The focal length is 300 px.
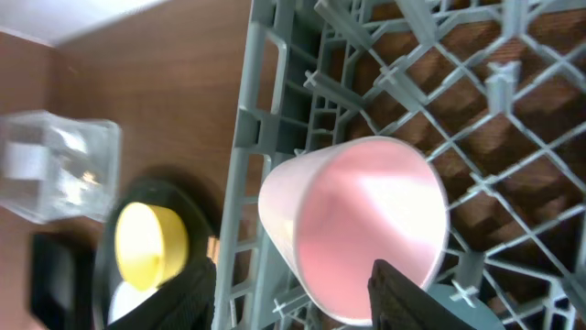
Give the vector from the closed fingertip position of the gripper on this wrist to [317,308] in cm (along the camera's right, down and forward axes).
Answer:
(2.6, 10.2, 18.6)

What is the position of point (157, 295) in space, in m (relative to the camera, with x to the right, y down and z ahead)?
(-0.030, 0.030, 0.067)

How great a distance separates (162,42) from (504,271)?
0.53 meters

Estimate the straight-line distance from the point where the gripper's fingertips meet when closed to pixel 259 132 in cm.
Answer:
15.9

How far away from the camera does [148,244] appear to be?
1.424ft

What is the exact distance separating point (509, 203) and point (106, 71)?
0.70 metres

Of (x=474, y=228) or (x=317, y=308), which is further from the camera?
(x=317, y=308)

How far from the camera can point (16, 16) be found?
0.63 metres

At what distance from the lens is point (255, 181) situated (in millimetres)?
349

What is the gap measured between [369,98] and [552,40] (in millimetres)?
126

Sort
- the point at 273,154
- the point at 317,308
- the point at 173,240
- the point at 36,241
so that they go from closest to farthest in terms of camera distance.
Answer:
the point at 273,154 → the point at 317,308 → the point at 173,240 → the point at 36,241

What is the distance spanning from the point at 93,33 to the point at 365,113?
0.68 metres

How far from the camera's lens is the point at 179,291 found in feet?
0.23

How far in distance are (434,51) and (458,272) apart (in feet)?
0.56

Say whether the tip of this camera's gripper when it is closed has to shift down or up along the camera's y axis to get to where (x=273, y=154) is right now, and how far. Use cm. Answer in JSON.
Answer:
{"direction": "up", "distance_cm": 4.3}

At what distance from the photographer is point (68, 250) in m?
0.60

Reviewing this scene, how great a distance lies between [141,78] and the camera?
20.45 inches

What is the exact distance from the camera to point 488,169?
210 mm

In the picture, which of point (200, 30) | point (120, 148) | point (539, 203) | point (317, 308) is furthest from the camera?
point (120, 148)

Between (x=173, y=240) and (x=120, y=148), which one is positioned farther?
(x=120, y=148)

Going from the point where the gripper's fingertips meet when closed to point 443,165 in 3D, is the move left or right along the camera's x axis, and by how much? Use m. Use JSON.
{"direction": "right", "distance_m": 0.117}

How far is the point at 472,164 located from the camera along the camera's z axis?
0.700 feet

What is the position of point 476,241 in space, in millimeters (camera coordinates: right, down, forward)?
(133, 55, 210)

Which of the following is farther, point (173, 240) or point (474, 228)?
point (173, 240)

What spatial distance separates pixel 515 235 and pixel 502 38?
13.5cm

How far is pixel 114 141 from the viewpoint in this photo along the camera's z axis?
0.55 meters

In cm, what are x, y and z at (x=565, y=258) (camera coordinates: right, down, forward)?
(17.0, 5.8, 18.2)
